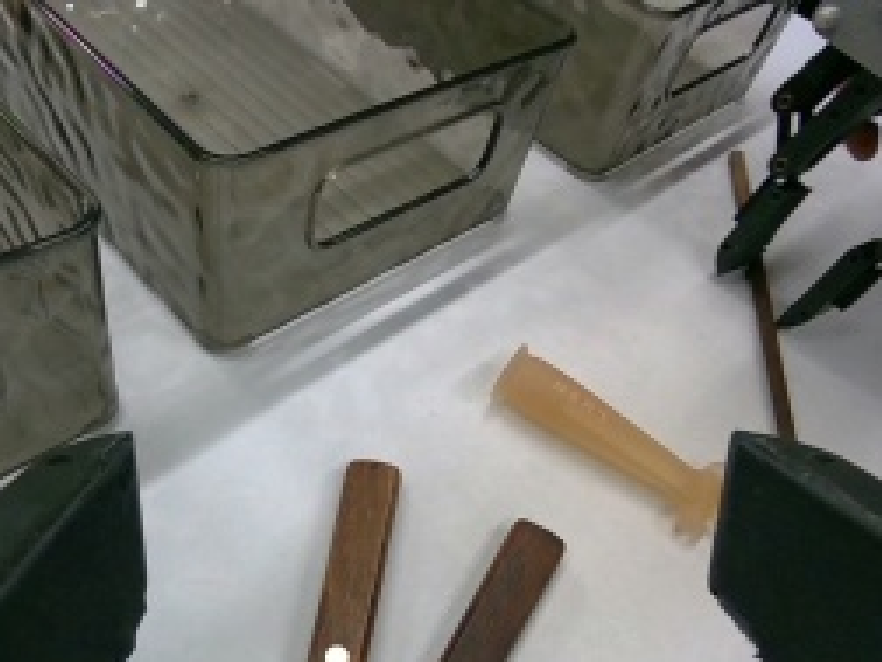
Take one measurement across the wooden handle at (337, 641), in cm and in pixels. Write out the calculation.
Physical span ~ 1.4 cm
Edge pixels: (313, 637), (368, 648)
Span in pixels = sqrt((368 - 313)**2 + (648 - 637)**2) = 56 px
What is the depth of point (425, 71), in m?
0.319
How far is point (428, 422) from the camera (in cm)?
24.9
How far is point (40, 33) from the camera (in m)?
0.231
